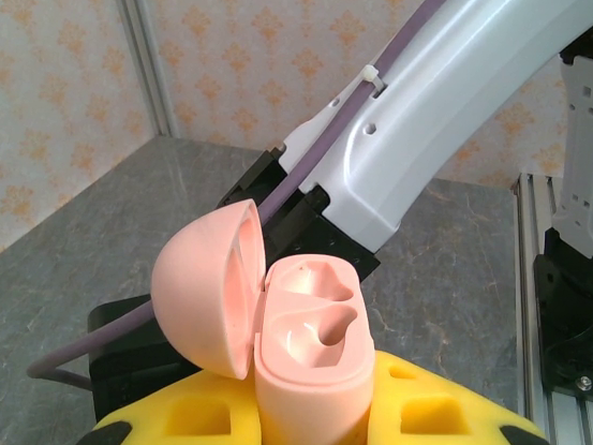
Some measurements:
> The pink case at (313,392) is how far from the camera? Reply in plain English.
The camera depth at the pink case at (313,392) is 61 mm.
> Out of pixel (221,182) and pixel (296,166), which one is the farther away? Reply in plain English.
Comparing pixel (296,166) and pixel (221,182), the more distant object is pixel (221,182).
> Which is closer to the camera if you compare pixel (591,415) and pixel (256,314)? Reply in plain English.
Of pixel (591,415) and pixel (256,314), the camera is closer to pixel (256,314).
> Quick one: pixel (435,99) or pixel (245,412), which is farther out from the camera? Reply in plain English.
Between pixel (245,412) and pixel (435,99), the more distant from the lens is pixel (435,99).
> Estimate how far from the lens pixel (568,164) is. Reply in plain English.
Looking through the camera, pixel (568,164) is about 329 mm away.
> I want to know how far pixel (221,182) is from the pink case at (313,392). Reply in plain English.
The straight-line distance between pixel (221,182) and the pink case at (313,392) is 700 mm.
